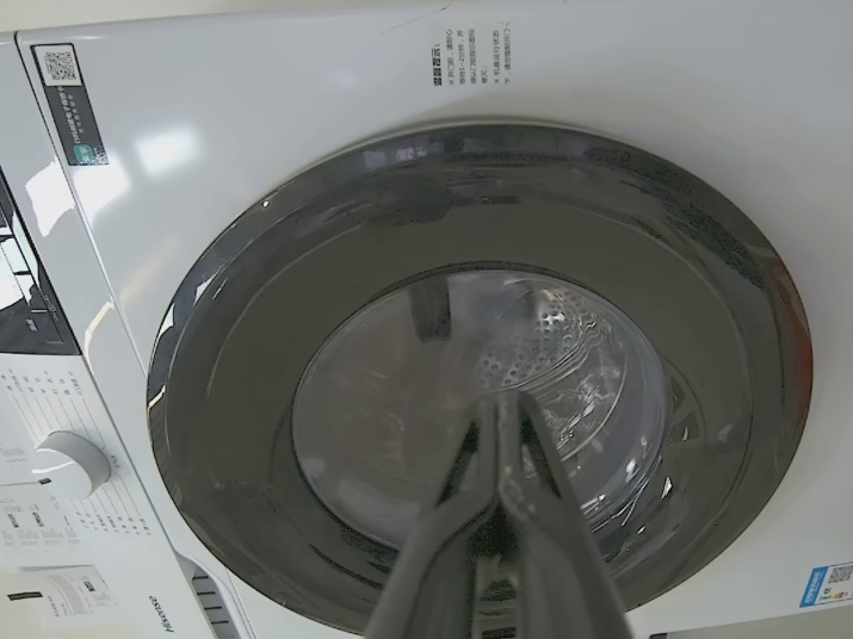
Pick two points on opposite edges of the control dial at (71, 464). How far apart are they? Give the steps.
True size ≈ 5.2 cm
Edge pixels: (41, 440), (100, 486)
Size in pixels = √((100 - 41)² + (486 - 440)²) = 75 px
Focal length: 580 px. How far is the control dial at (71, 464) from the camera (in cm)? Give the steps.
Distance from the camera = focal length × true size / size in pixels = 580 × 5.2 / 75 = 40.2 cm
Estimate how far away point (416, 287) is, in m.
0.379
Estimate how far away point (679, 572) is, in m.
0.479
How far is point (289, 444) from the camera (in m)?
0.409
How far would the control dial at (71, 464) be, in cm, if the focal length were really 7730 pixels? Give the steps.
Distance from the camera = focal length × true size / size in pixels = 7730 × 5.2 / 75 = 535.9 cm
